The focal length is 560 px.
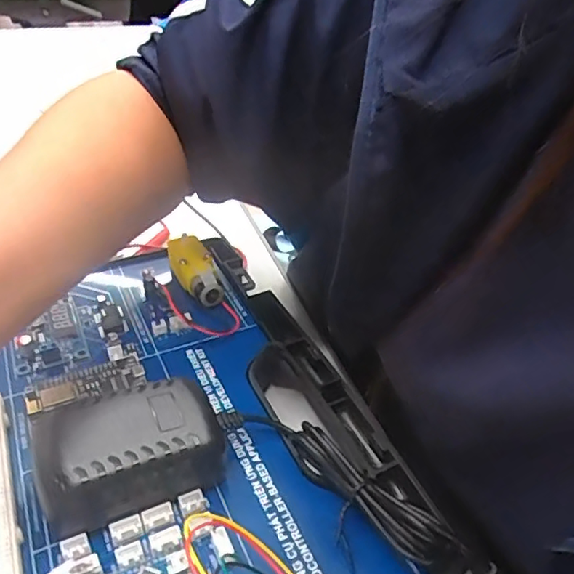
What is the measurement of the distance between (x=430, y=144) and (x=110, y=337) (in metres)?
0.22

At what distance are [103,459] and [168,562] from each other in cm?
4.8

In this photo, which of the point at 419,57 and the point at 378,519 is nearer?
the point at 419,57

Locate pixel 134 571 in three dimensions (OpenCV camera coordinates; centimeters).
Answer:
(-5.9, 11.0, 21.4)

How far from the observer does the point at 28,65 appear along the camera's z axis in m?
1.05

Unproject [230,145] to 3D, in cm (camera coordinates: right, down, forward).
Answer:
(-2.9, -7.3, 28.8)

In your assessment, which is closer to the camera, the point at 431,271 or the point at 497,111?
the point at 497,111

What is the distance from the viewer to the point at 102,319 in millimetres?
341

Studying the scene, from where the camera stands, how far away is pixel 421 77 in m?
0.21

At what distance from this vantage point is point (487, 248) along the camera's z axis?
227mm

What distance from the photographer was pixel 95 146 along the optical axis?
277mm

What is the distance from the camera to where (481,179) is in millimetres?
217

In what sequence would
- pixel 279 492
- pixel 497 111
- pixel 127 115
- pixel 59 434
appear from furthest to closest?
pixel 127 115, pixel 279 492, pixel 59 434, pixel 497 111

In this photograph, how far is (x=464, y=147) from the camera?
0.21 m

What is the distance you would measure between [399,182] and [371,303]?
0.08 meters

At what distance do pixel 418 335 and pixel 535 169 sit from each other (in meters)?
0.10

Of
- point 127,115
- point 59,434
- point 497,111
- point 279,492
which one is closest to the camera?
point 497,111

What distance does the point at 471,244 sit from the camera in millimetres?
232

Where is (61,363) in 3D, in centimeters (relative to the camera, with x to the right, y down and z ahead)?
(-12.9, 4.4, 31.8)

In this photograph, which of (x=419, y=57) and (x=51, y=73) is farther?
(x=51, y=73)

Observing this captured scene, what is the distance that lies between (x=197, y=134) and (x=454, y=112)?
14.5 cm

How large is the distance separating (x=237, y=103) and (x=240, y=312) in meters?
0.14

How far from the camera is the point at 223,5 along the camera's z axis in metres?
0.27
